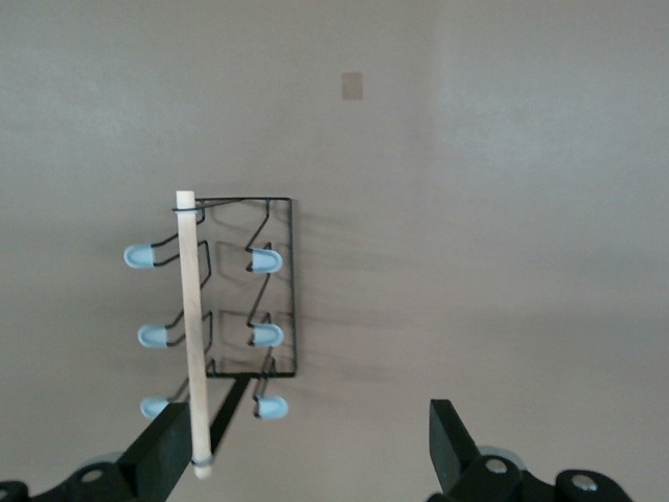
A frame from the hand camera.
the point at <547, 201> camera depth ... 48.2 centimeters.
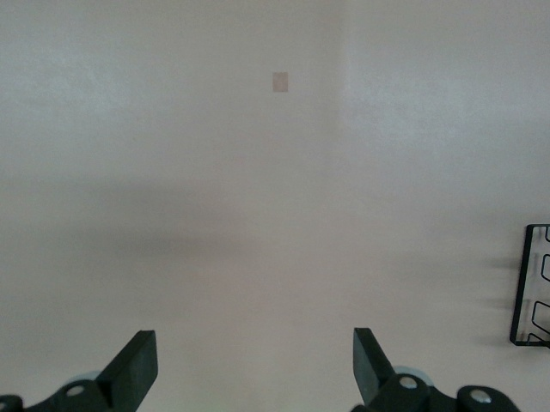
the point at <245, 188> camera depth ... 55.5 centimeters.
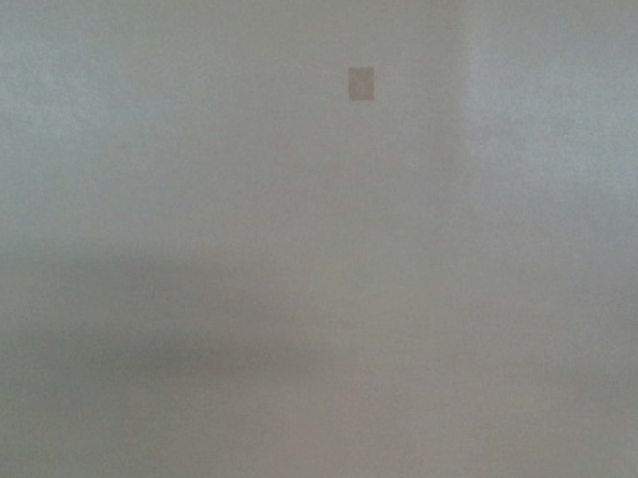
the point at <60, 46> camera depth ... 57.1 centimeters.
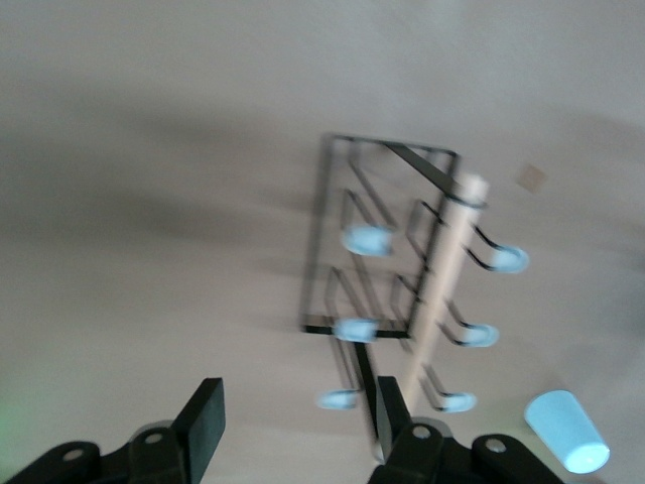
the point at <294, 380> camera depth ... 50.1 centimeters.
